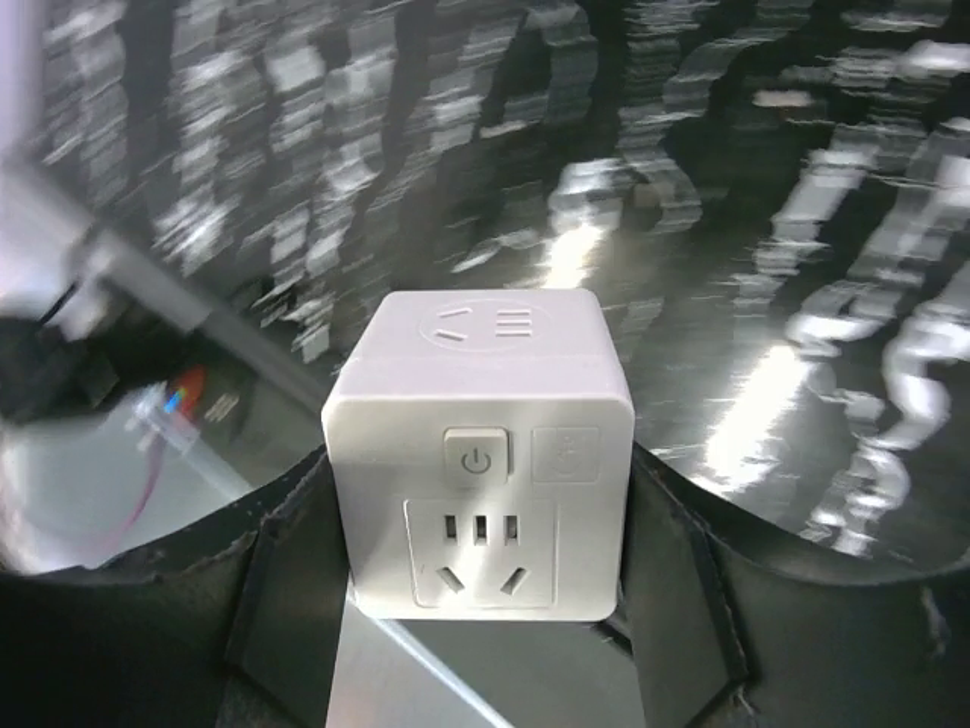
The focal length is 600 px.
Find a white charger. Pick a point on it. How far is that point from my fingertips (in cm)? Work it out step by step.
Where the fingertips would meet: at (483, 448), depth ≈ 14.9 cm
White charger: at (479, 408), depth ≈ 10.9 cm
Ahead = object depth - fingertip depth = 10.9 - 14.9 = -4.0 cm
Right of the fingertips ≈ 0.0 cm
Down from the fingertips ≈ -1.2 cm
Straight-line distance = √(ahead² + right² + down²) = √((-4.0)² + 0.0² + (-1.2)²) = 4.2 cm
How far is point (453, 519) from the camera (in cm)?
12.0
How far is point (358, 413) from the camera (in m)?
0.112
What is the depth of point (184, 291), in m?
0.471
